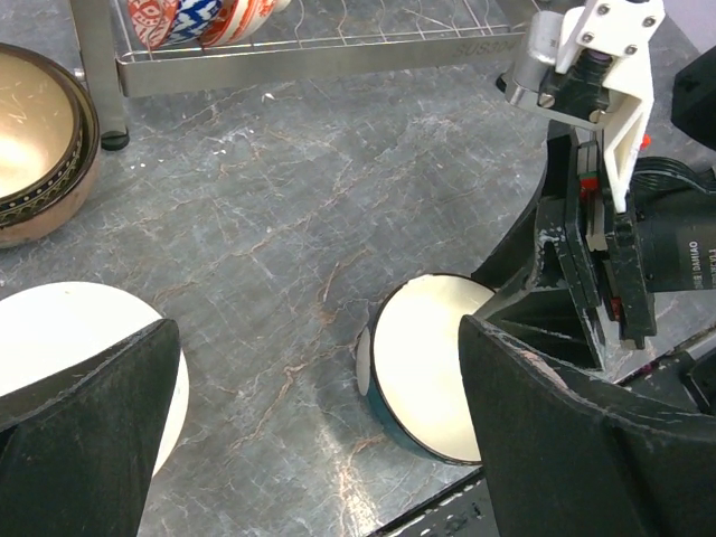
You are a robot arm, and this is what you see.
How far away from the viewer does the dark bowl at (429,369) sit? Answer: Approximately 28.7 cm.
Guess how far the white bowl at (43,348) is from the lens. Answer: I'd estimate 23.7 cm.
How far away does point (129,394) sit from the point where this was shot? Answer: Its depth is about 10.6 cm.
